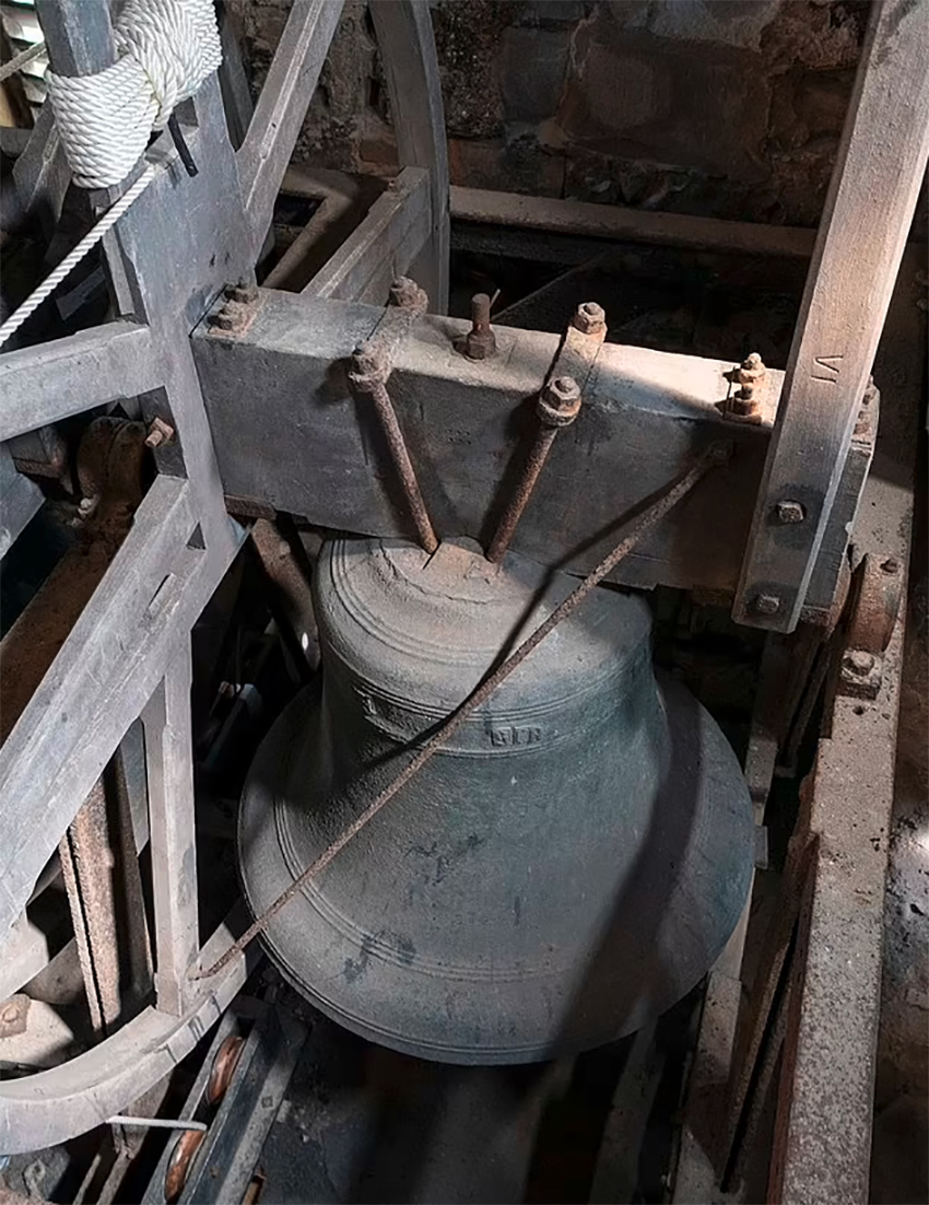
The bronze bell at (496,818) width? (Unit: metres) 0.738 metres
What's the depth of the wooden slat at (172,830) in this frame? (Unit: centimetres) 259.6 centimetres
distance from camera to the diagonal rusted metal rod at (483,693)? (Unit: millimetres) 2363 millimetres
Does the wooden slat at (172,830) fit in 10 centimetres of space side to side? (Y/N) Y
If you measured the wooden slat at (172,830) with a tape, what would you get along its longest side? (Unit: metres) 0.566 metres
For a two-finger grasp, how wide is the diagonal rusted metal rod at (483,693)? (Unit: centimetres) 1.8 centimetres
